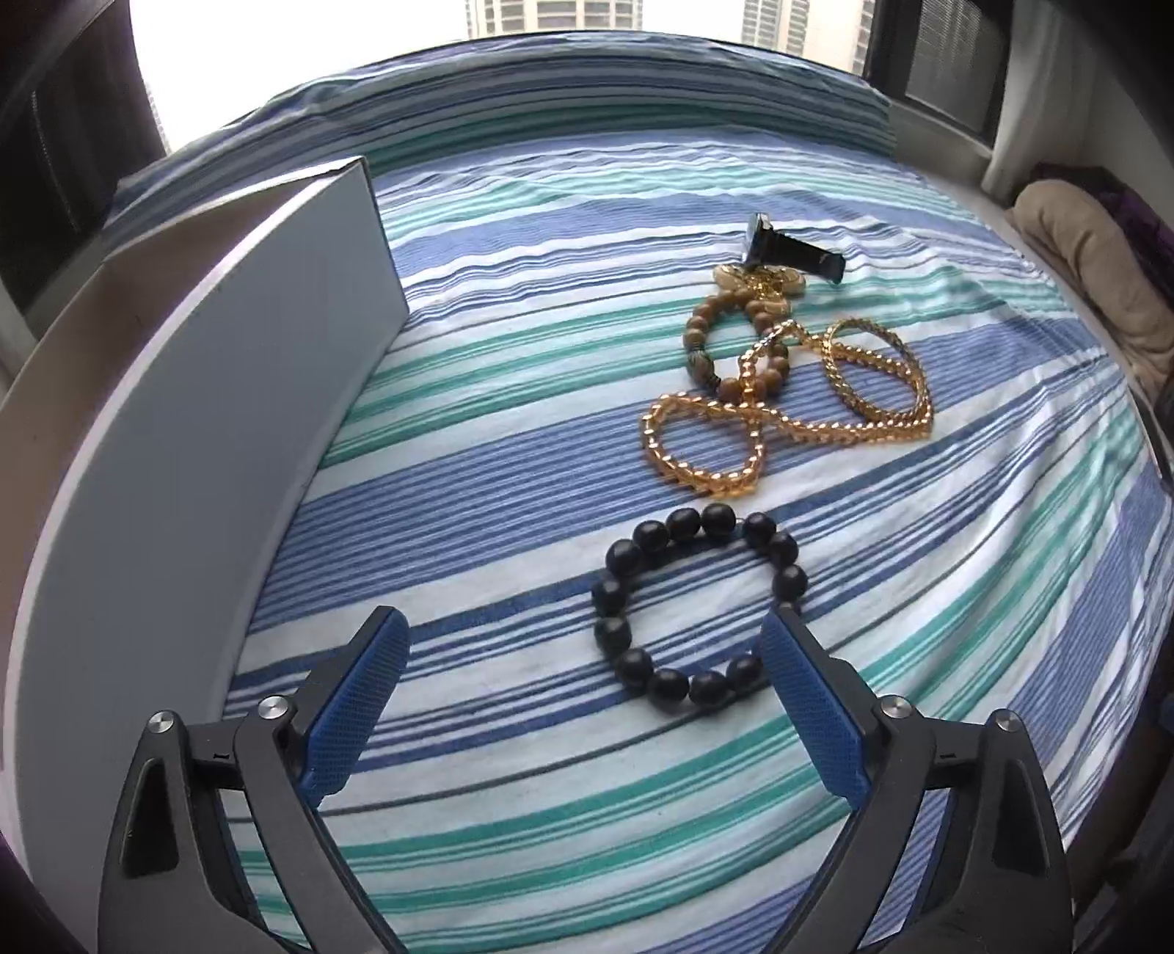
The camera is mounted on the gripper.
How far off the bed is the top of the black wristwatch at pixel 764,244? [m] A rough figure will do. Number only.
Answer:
0.04
